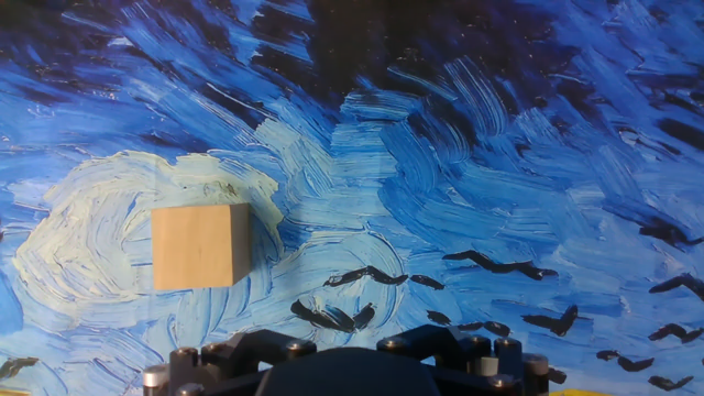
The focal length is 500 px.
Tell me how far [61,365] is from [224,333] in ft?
0.45

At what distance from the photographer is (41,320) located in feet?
1.36

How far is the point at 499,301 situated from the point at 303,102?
23.7 centimetres

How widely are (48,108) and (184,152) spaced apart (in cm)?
11.7

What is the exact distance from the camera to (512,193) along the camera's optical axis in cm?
42.3

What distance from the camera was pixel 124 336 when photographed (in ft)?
1.36

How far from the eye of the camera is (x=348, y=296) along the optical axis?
1.377 ft

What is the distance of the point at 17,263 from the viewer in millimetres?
414

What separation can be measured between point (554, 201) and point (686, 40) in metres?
0.18

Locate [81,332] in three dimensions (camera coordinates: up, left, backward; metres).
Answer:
(-0.115, 0.227, -0.414)

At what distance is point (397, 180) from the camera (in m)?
0.42

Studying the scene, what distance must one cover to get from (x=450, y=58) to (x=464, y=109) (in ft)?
0.15

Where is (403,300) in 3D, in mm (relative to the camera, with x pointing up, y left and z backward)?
(-91, -40, -421)

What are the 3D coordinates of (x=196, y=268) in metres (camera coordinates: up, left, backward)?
(-0.054, 0.115, -0.360)

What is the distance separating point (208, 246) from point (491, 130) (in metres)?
0.25

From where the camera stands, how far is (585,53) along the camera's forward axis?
1.394ft

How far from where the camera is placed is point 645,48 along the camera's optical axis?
0.43 m

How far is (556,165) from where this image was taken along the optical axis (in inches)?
16.70
